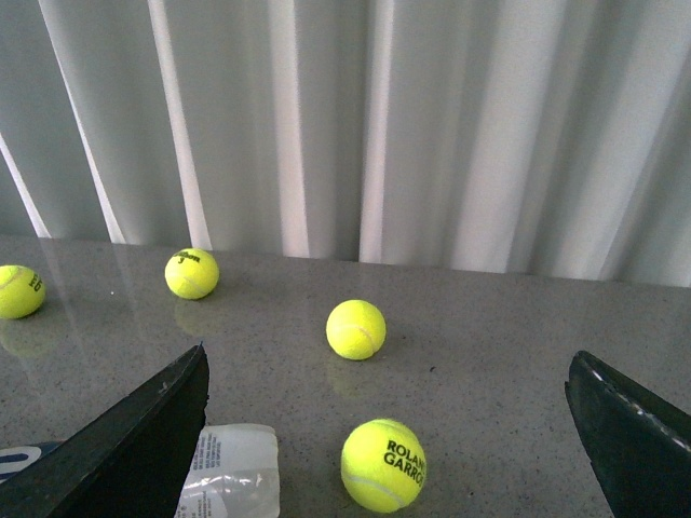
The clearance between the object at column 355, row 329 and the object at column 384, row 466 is 12.5 cm.
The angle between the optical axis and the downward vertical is 60°.
